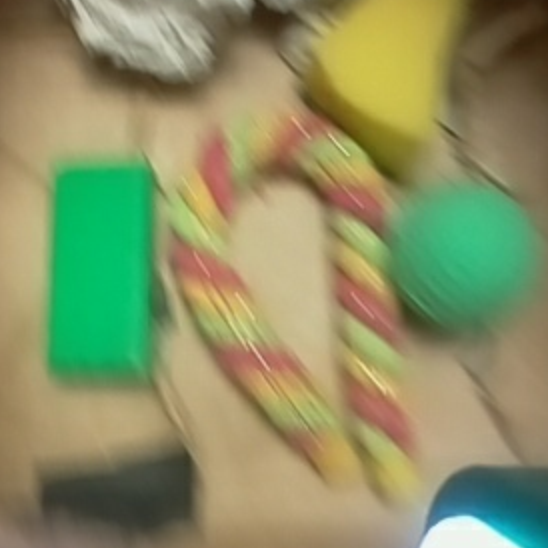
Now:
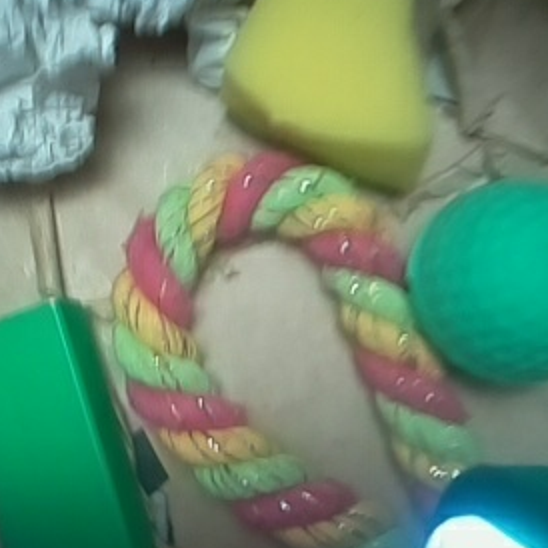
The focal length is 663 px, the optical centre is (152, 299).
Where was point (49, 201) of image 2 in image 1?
[153, 99]
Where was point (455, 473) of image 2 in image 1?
[376, 374]
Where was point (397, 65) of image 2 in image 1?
[427, 83]
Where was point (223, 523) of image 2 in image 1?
[202, 365]
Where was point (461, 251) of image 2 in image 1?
[429, 214]
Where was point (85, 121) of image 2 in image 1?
[206, 49]
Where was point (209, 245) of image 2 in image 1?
[258, 165]
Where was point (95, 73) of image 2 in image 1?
[229, 16]
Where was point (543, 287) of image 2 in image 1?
[474, 248]
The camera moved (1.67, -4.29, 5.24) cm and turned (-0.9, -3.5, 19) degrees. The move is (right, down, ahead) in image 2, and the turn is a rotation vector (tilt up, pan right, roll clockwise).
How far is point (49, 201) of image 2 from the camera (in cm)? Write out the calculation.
In image 1: (153, 99)
Lens distortion: small
With the camera's turn undone = (153, 99) rotated by (0.9, 3.5, -19) degrees = (126, 92)
Shift in y = 92 − 201 = -109 px
Pixels from centre = 92 − 299 = -207 px
Depth = (focal length × move down − pixels from centre × move ahead) / shift = (663 × (-4.29) − (-207) × 5.24) / (-109) = (-2844.27 − (-1084.68)) / (-109) = -1759.59 / (-109) = 16.1 cm
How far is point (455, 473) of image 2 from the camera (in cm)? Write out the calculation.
In image 1: (376, 374)
Lens distortion: too large to triangulate
Depth ≈ 14.0 cm
